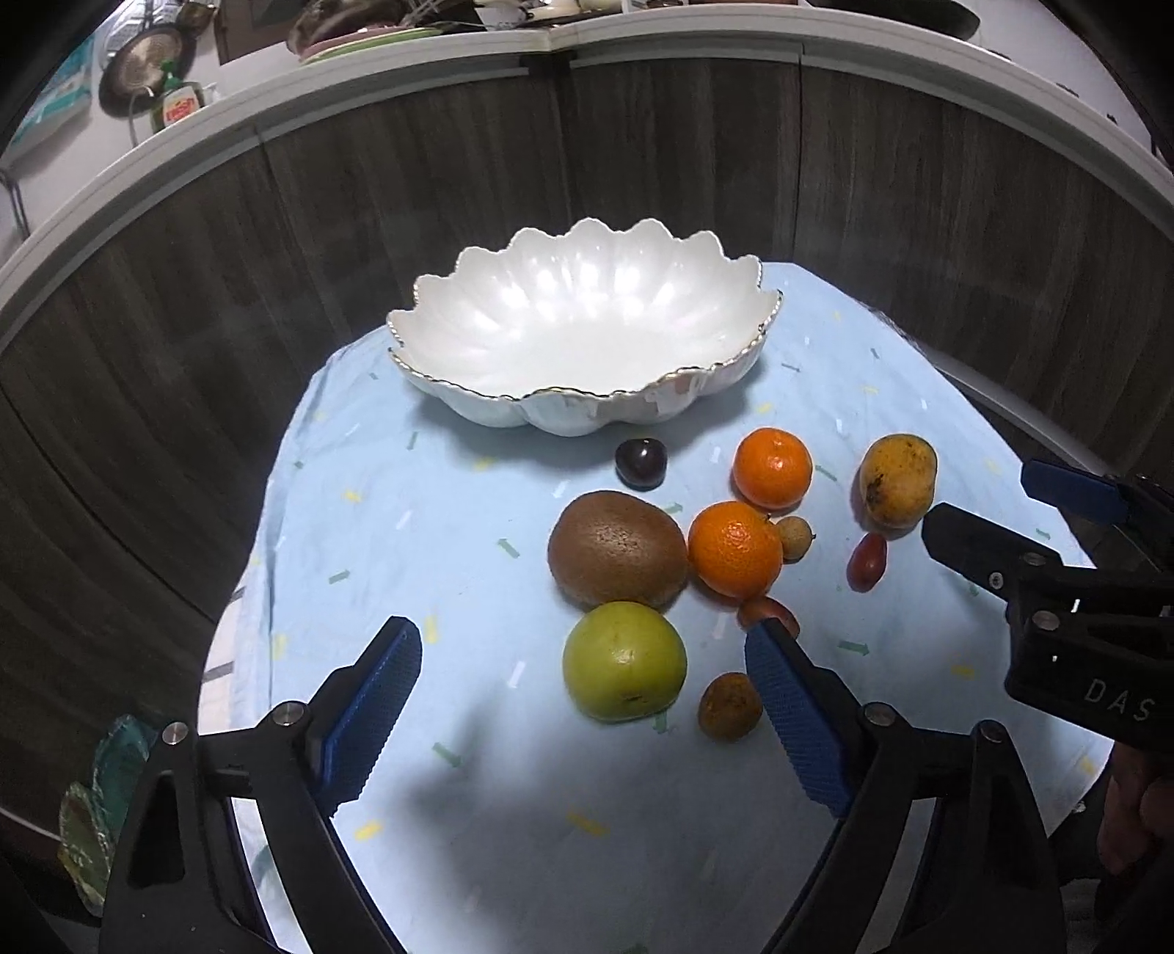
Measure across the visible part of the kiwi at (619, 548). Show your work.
Actual span: about 5.8 cm
Opposite edges: (548, 548), (686, 549)
Span in the image = sqrt((686 - 548)^2 + (549 - 548)^2) = 138 px
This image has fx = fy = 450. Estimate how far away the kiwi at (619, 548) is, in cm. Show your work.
Distance = focal length * actual span / span in the image = 450 * 5.8 / 138 = 18.9 cm
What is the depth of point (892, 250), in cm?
36.2
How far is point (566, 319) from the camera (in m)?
0.384
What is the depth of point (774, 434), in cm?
22.6
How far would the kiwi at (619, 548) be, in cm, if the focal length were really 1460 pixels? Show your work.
Distance = focal length * actual span / span in the image = 1460 * 5.8 / 138 = 61.4 cm
